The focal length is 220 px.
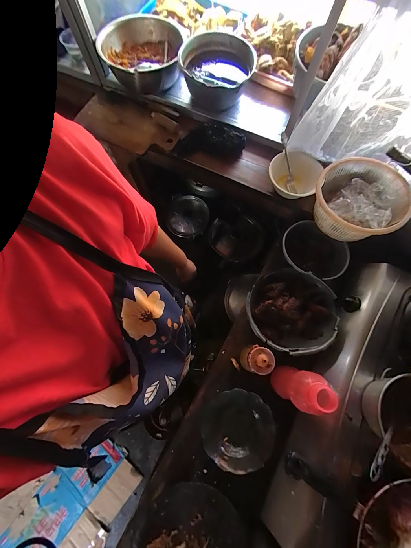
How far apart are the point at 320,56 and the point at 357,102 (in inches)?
6.84

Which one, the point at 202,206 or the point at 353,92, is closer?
the point at 353,92

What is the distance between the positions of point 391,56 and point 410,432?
804mm

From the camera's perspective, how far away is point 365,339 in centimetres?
56.6

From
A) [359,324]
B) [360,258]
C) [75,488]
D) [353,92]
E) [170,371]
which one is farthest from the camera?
[75,488]

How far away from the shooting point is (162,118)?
2.366 feet

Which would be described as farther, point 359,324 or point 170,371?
point 359,324

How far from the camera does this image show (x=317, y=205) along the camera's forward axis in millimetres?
586

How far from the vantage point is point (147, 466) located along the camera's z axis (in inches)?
43.73

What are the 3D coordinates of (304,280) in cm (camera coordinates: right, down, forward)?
(28.2, 1.7, 62.8)

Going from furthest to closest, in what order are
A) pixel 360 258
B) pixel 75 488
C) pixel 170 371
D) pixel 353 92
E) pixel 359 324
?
pixel 75 488 > pixel 360 258 > pixel 359 324 > pixel 353 92 > pixel 170 371

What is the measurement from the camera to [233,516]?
0.489 m

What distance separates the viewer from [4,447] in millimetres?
179

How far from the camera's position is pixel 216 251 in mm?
1261

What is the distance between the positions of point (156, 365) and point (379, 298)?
59.5 cm

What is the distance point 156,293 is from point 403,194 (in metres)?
0.666

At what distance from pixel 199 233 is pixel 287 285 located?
77.1 centimetres

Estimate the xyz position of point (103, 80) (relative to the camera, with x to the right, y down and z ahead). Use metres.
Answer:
(-0.357, -0.673, 0.767)

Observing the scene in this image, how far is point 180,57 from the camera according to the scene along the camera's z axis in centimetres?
65.4

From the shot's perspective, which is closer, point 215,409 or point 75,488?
point 215,409

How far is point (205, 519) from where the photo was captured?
0.502m

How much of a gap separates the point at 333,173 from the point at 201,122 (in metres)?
0.428

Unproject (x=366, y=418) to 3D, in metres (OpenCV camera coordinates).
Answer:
(0.350, 0.314, 0.479)
